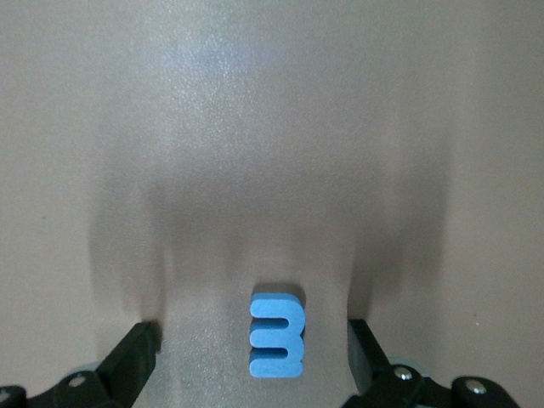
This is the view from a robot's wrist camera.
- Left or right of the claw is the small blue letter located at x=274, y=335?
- Right
